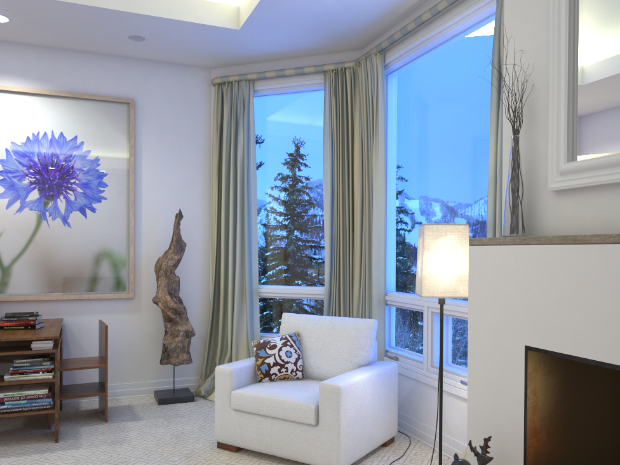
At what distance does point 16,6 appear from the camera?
133 inches

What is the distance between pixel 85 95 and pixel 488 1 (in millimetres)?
2785

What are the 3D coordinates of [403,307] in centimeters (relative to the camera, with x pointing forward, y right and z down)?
(345, 57, 46)

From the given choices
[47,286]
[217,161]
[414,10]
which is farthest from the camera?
[217,161]

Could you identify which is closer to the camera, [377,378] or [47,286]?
[377,378]

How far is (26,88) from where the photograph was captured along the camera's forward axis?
3930 millimetres

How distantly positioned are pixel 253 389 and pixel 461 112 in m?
1.85

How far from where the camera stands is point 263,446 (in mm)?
2847

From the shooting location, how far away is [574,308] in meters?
1.62

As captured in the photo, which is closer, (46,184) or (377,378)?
(377,378)

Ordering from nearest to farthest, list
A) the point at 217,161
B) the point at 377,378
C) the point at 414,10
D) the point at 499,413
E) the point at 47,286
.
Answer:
1. the point at 499,413
2. the point at 377,378
3. the point at 414,10
4. the point at 47,286
5. the point at 217,161

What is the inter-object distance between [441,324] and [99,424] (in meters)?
2.27

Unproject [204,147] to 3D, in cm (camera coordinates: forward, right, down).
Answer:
(440, -82, -66)

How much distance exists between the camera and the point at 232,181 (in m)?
4.25

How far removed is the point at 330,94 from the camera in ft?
13.2

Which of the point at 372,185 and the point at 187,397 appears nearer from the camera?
the point at 372,185

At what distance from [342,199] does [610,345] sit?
259 cm

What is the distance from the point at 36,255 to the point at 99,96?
47.7 inches

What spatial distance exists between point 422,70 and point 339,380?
1916 millimetres

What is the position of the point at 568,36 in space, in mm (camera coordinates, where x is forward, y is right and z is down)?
(1772, 805, -608)

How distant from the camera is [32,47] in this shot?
3.98 metres

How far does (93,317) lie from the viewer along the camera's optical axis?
406 cm

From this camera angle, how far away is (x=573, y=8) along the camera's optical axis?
5.83 feet
